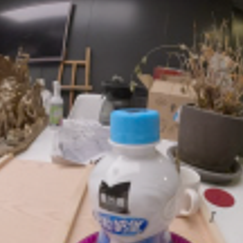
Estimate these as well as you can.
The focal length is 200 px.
<question>Work out how much farther the point at column 10, row 68 lies from the camera than the red-lidded container @ column 219, row 198 does.
a: 128.9 centimeters
b: 38.2 centimeters
c: 20.8 centimeters
d: 70.2 centimeters</question>
<answer>b</answer>
<question>Estimate the camera's range to the bench @ column 7, row 212.
a: 14.3 centimeters
b: 31.4 centimeters</question>
<answer>b</answer>
<question>So is the point at column 111, row 188 further from the camera than 4 centimeters, would you say?
a: No
b: Yes</question>
<answer>b</answer>
<question>Now find how far the red-lidded container @ column 219, row 198 is from the point at column 133, row 64.
a: 435.6 centimeters
b: 235.8 centimeters</question>
<answer>b</answer>
<question>Tell me how far it is between the bench @ column 7, row 212 and the point at column 10, row 68.
a: 73.6 centimeters
b: 156.9 centimeters</question>
<answer>a</answer>
